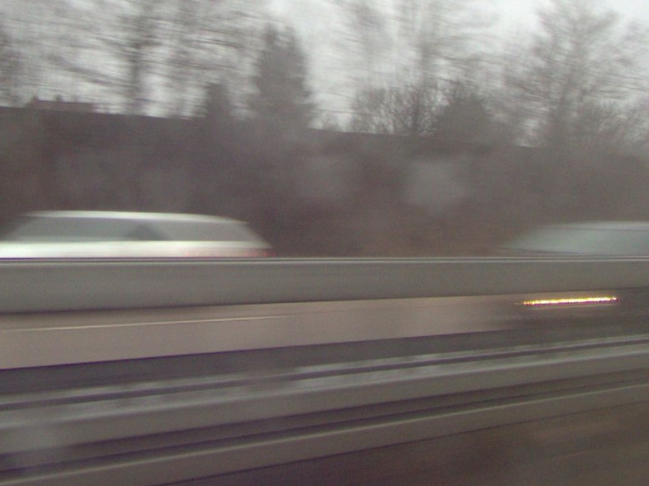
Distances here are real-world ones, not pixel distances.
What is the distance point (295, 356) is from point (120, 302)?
58.5 inches

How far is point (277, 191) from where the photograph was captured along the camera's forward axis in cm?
2968

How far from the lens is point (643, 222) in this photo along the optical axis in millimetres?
40795

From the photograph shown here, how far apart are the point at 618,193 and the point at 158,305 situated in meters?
40.0

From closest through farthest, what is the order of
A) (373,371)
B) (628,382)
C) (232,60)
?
(373,371) → (628,382) → (232,60)

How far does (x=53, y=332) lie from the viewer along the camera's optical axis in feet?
9.15

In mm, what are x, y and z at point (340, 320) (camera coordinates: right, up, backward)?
(67, -383, -4039)

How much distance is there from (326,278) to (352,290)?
185mm

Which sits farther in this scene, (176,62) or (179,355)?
(176,62)

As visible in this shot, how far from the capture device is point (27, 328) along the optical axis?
274 centimetres

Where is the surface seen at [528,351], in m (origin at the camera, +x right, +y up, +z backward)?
(1.14, -0.60, -4.68)

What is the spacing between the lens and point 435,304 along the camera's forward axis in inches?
162

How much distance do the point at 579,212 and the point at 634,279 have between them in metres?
32.8

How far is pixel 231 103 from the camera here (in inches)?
1156

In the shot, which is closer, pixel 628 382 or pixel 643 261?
pixel 628 382

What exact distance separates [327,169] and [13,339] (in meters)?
25.1

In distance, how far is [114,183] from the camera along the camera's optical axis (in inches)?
1039

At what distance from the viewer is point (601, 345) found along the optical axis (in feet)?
16.6

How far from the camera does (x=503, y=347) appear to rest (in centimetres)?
488

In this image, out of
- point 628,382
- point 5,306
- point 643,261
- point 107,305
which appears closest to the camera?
point 5,306

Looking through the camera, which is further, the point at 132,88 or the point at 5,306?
the point at 132,88

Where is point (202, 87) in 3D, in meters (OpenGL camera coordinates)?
(-3.80, 4.67, -23.72)

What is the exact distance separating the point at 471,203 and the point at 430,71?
676 centimetres
